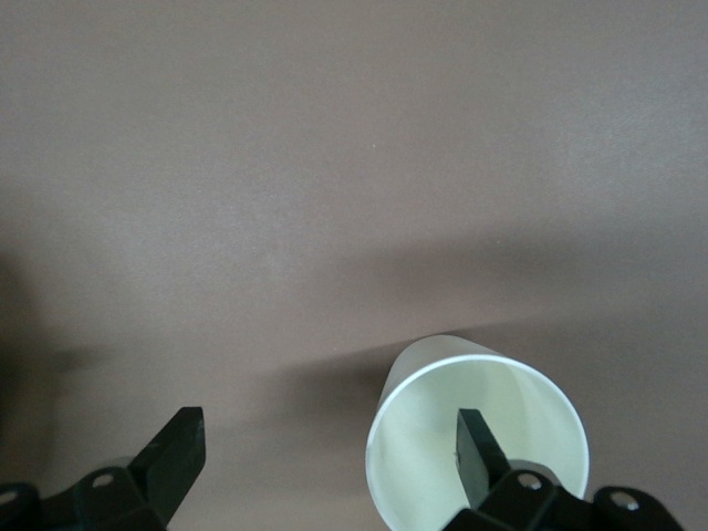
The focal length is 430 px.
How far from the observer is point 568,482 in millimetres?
154

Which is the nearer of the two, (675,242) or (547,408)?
(547,408)

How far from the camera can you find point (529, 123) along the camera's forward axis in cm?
22.3

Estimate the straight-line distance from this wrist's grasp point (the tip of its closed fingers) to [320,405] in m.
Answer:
0.07

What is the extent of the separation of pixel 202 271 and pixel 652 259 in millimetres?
239

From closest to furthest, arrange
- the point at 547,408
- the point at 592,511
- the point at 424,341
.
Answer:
the point at 592,511, the point at 547,408, the point at 424,341

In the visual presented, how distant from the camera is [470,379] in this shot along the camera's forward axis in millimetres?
224

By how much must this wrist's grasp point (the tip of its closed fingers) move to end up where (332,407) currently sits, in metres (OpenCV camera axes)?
(-0.003, 0.013, 0.070)

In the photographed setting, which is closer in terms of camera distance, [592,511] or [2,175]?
[592,511]

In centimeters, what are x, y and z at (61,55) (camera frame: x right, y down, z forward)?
(-16.0, -11.6, 23.0)

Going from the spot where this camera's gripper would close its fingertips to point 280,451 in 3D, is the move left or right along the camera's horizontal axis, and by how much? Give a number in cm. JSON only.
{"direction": "left", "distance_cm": 3.2}

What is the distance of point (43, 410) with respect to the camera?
240 mm

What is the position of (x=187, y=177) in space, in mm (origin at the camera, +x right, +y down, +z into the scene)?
(-92, -50, 231)

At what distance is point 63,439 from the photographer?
0.24 meters

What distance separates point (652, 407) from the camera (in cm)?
22.8

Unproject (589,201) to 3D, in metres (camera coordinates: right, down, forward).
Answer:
(0.121, -0.036, 0.223)

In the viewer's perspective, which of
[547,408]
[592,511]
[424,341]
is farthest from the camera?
[424,341]

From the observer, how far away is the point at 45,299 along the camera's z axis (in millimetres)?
237

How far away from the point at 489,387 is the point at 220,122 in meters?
0.20

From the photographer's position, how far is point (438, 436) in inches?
8.83

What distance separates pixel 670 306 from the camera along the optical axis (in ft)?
0.74

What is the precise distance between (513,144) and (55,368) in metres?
0.28

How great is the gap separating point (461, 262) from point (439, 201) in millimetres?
34

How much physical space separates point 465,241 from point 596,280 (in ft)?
0.24

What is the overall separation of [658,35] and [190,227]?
26.3 cm

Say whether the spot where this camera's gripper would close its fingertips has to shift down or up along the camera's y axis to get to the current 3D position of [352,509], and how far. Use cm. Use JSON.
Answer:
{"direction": "down", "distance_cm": 7.1}

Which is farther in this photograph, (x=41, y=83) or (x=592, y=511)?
(x=41, y=83)
